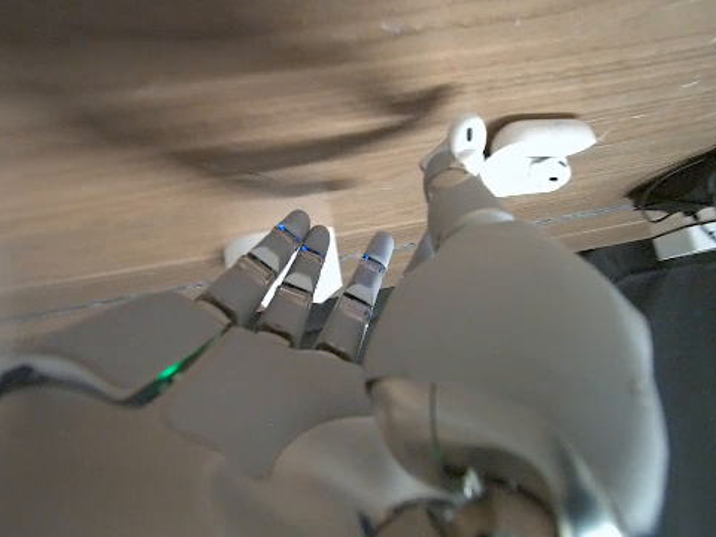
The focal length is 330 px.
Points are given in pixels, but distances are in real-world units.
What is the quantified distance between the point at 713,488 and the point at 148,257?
1.03m

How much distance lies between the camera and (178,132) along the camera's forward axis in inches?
5.34

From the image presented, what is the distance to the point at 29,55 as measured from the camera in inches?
3.76

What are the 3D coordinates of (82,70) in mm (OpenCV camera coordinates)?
(-86, -57, 103)

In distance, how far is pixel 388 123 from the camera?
0.526 ft

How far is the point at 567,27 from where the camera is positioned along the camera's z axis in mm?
128

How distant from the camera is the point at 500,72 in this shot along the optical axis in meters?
0.14

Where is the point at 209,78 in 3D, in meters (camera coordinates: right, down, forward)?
(-0.051, -0.060, 0.115)

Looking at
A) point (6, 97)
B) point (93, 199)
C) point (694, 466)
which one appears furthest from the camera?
point (694, 466)

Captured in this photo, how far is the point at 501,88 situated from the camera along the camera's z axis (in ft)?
0.50

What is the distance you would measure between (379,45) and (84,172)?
137 mm

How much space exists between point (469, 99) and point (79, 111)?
156mm

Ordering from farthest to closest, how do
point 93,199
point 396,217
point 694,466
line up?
point 694,466 > point 396,217 > point 93,199

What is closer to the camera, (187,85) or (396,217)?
(187,85)

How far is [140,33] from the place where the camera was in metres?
0.10

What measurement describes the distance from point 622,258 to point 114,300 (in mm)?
916

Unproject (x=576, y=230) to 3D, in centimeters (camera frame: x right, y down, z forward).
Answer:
(31.2, -5.0, 48.4)

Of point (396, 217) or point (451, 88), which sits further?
point (396, 217)

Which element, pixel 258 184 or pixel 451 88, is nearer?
pixel 451 88

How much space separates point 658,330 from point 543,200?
2.032ft

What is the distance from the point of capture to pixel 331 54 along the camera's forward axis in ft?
0.39

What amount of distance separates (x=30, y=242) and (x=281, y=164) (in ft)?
0.53

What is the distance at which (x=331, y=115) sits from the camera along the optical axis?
5.78 inches
